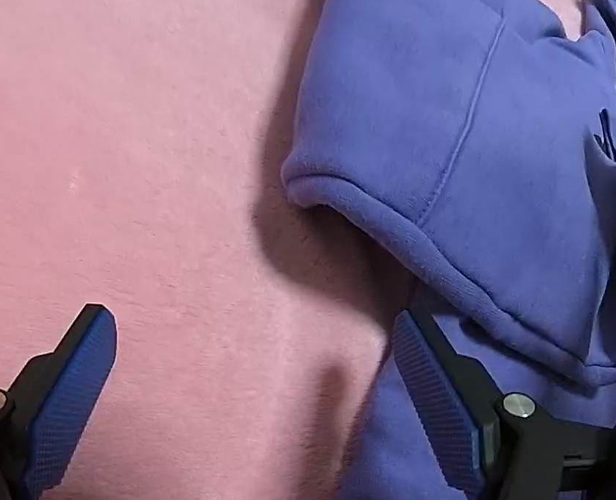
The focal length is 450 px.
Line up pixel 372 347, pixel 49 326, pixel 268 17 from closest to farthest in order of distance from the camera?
pixel 49 326, pixel 372 347, pixel 268 17

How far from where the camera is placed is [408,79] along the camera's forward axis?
150mm

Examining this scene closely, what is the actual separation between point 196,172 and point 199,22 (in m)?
0.09

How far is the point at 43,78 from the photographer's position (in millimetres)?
153

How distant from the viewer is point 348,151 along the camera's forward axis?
0.441 feet

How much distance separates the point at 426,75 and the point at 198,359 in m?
0.13

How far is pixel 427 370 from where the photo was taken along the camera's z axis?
0.10 m

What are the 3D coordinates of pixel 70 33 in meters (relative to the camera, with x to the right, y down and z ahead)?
(-0.106, -0.096, 0.166)

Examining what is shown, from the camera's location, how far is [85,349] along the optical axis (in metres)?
0.09

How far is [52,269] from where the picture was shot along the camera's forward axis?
13.0cm

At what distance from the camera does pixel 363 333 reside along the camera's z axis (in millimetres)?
161

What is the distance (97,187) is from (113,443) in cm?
8.8

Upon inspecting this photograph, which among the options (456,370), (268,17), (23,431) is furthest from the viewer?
(268,17)

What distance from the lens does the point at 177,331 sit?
0.14 meters

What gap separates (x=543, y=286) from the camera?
15.4 centimetres

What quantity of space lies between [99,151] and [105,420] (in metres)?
0.10

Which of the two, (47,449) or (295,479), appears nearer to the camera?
(47,449)

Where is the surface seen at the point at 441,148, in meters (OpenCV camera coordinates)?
(0.045, -0.033, 0.145)

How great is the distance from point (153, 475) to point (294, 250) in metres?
0.09

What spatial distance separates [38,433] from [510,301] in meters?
0.14

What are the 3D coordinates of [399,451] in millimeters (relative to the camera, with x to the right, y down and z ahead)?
(30, 63, 130)

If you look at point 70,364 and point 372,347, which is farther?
point 372,347
